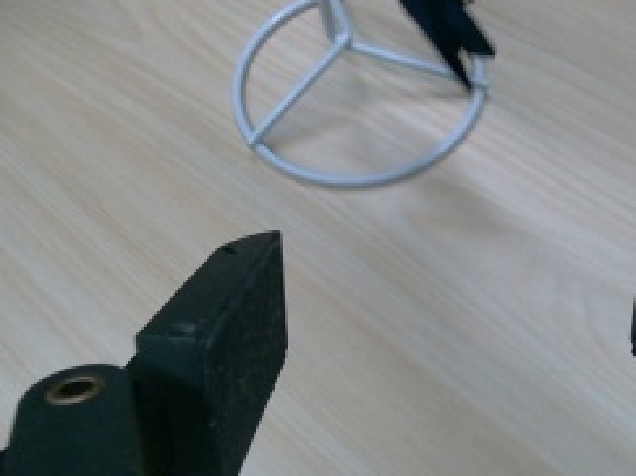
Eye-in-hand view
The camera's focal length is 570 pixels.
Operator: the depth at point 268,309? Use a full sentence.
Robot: The estimated depth of point 268,309 from the camera is 9.2 centimeters.
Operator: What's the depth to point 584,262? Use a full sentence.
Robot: Point 584,262 lies at roughly 24.2 centimeters from the camera.
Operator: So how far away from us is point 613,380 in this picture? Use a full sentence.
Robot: The depth of point 613,380 is 21.8 centimeters.
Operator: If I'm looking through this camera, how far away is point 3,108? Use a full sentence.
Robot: The camera sees point 3,108 at a depth of 34.9 centimeters.
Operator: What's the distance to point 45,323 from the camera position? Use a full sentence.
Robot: Point 45,323 is at a depth of 28.4 centimeters.
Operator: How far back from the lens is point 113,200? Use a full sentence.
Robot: In this image, the depth of point 113,200 is roughly 30.7 centimeters.
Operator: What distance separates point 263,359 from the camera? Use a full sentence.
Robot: Point 263,359 lies at roughly 9.0 centimeters from the camera.
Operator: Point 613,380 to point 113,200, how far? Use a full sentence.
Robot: Measured in 3D, the distance from point 613,380 to point 113,200 is 25.2 centimeters.
